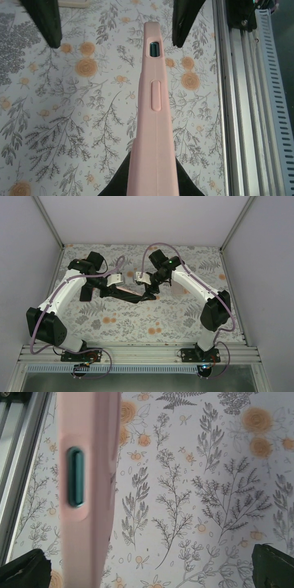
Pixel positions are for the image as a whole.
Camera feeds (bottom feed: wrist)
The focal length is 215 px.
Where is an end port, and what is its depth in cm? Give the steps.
Position in the image: (75, 475)
Endpoints: (75, 446), (75, 507)
Apparent size = 507 - 446 = 61 px
Physical size: about 1.9 cm
Distance from the camera = focal length * physical size / apparent size = 215 * 1.9 / 61 = 6.7 cm
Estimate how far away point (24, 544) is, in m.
0.29
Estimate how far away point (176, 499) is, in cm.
28.6
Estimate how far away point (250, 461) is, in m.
0.29
